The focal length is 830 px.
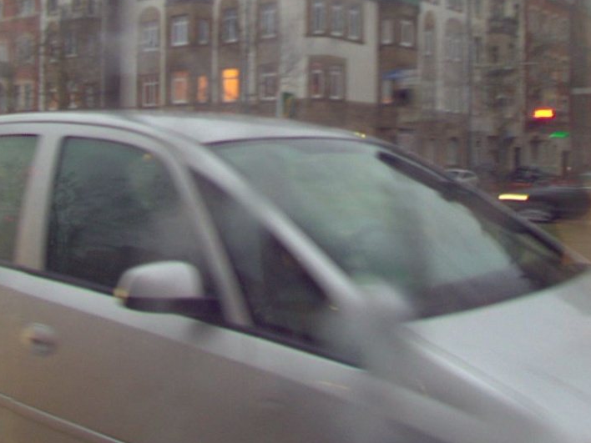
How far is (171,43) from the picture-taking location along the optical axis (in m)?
50.6

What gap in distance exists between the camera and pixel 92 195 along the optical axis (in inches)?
156

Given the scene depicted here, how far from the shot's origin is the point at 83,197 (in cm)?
394

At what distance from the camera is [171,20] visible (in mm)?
50510

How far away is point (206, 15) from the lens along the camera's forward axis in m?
49.3

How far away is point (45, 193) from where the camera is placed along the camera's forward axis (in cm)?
338
